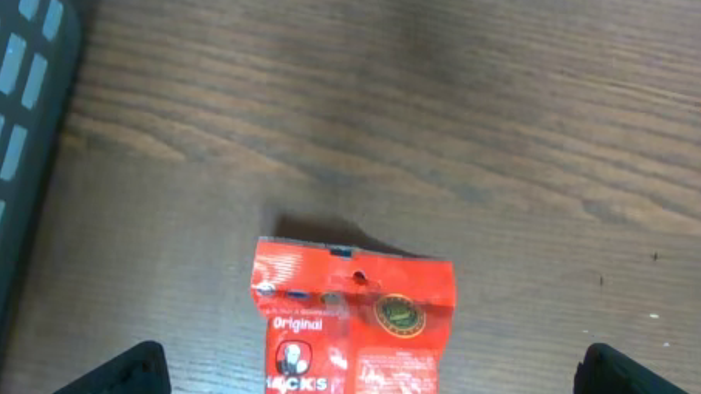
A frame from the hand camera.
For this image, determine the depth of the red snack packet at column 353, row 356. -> About 10 in.
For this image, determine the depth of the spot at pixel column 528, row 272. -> About 12 in.
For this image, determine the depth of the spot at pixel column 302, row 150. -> About 12 in.
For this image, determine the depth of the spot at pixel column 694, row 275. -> About 12 in.
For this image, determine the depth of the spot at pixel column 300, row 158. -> About 12 in.
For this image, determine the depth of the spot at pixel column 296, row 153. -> About 12 in.
